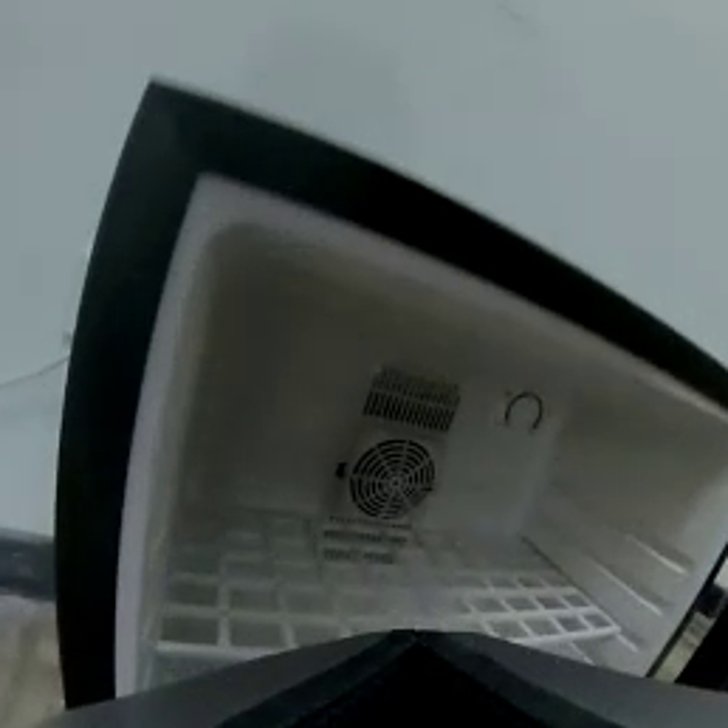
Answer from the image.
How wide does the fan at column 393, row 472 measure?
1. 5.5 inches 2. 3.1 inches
2

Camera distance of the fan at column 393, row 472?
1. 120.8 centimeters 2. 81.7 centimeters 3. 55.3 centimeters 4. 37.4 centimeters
4

